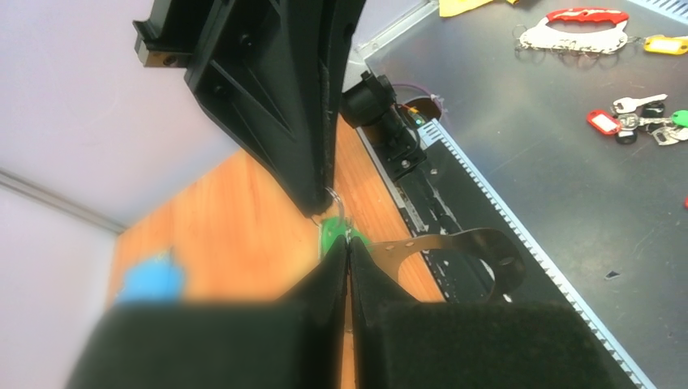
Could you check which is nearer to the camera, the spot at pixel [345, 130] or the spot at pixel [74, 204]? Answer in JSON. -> {"estimate": "spot at pixel [345, 130]"}
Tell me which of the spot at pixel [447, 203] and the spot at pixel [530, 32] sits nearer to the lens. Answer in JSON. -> {"estimate": "spot at pixel [447, 203]"}
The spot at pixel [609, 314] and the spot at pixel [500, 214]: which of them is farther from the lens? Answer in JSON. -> {"estimate": "spot at pixel [500, 214]"}
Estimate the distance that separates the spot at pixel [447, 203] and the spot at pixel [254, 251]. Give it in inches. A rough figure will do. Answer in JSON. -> {"estimate_in": 14}
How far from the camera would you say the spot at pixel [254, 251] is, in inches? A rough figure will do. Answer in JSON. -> {"estimate_in": 26}
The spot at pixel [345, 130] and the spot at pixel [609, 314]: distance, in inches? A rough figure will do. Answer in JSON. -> {"estimate_in": 20}
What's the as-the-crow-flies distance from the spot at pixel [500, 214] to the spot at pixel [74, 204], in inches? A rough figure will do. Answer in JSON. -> {"estimate_in": 39}
